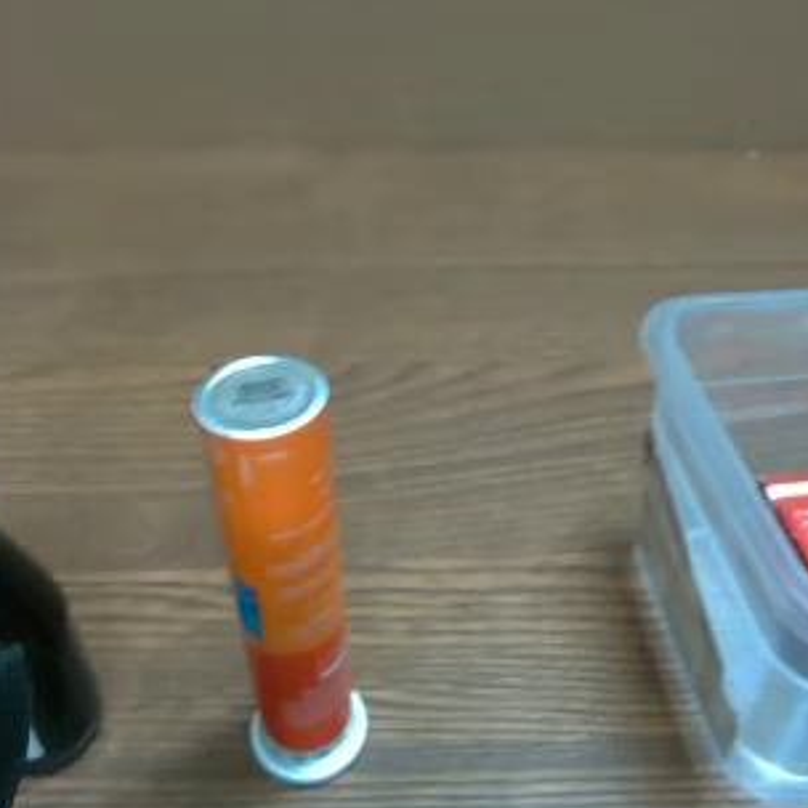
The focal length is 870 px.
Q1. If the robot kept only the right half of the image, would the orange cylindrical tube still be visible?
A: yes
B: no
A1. B: no

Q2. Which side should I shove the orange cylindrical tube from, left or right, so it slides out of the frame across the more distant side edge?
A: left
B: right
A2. A: left

